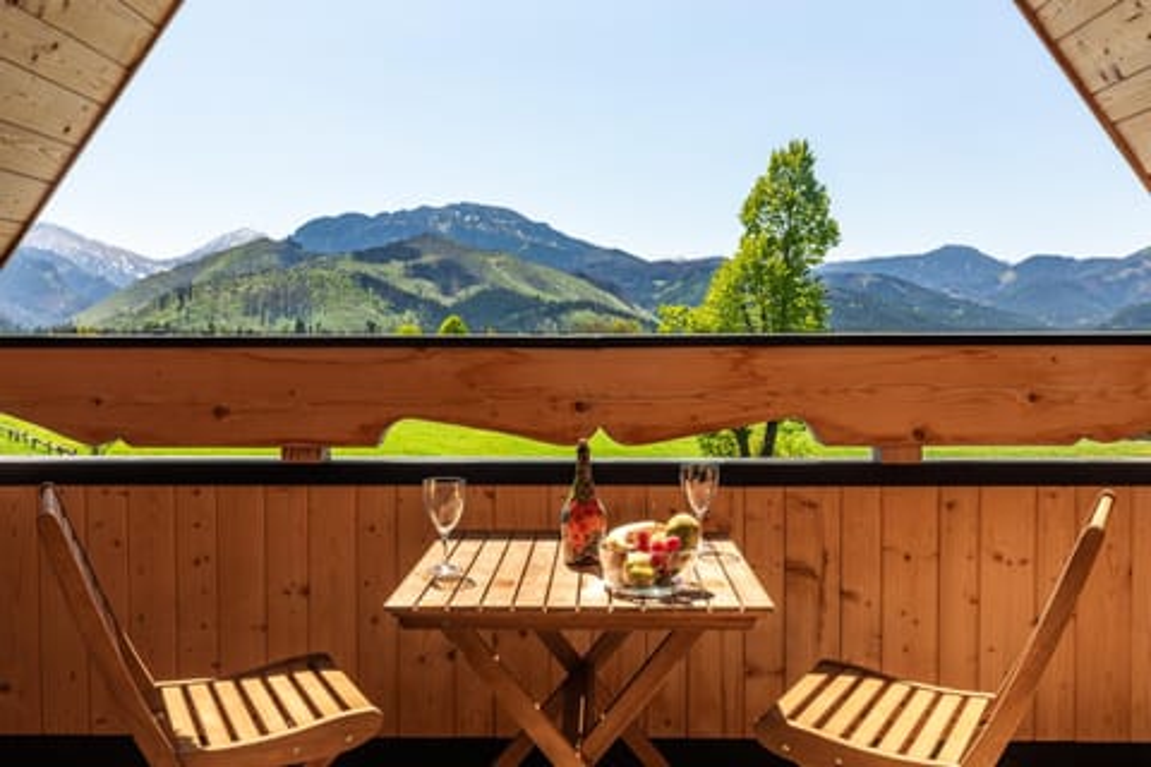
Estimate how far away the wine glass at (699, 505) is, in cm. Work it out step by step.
Endpoints: (699, 461), (699, 547)
True span ≈ 18.7 cm
Span in the image = 547 − 461 = 86 px
Focal length ≈ 1000 px
Depth = focal length × true span / span in the image = 1000 × 18.7 / 86 = 217.4 cm
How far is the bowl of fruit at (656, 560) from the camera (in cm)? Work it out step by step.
Endpoints: (598, 552), (696, 552)
True span ≈ 18.0 cm
Span in the image = 696 − 598 = 98 px
Depth = focal length × true span / span in the image = 1000 × 18.0 / 98 = 183.7 cm
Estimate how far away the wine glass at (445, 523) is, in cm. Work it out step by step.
Endpoints: (444, 476), (444, 581)
True span ≈ 21.9 cm
Span in the image = 581 − 476 = 105 px
Depth = focal length × true span / span in the image = 1000 × 21.9 / 105 = 208.6 cm
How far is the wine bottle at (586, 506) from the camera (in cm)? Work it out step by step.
Endpoints: (584, 440), (583, 571)
True span ≈ 27.7 cm
Span in the image = √((584 − 583)² + (571 − 440)²) = 131 px
Depth = focal length × true span / span in the image = 1000 × 27.7 / 131 = 211.5 cm
